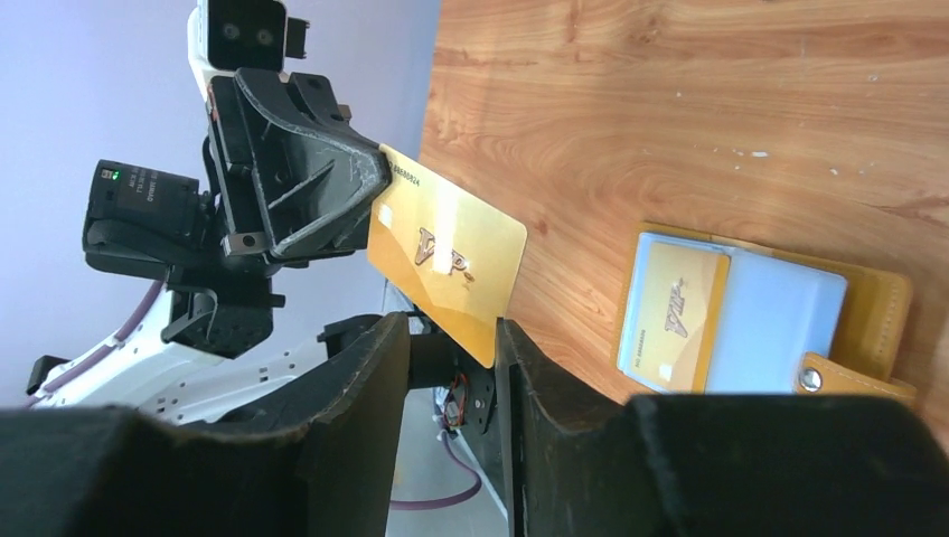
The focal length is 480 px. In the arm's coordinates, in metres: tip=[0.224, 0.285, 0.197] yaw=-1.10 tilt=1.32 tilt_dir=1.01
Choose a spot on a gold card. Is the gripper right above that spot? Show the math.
Gold card: at (445, 243)
Where the gripper would land: (772, 318)
Error right in the picture ≈ -0.016 m
Error up in the picture ≈ 0.028 m
Picture right, in the arm's axes = (cos(yaw), sin(yaw)) = (cos(-1.10), sin(-1.10)) = (0.454, -0.891)
Picture up, in the arm's axes = (-sin(yaw), cos(yaw)) = (0.891, 0.454)
Move = error right × picture right + error up × picture up = -0.016 × (0.454, -0.891) + 0.028 × (0.891, 0.454) = (0.018, 0.027) m
New position = tip + move = (0.224, 0.285) + (0.018, 0.027) = (0.242, 0.312) m
Distance to move = √(0.018² + 0.027²) = 0.032 m
Lined up (within 0.02 m)? 0.032 ≥ 0.02, so no
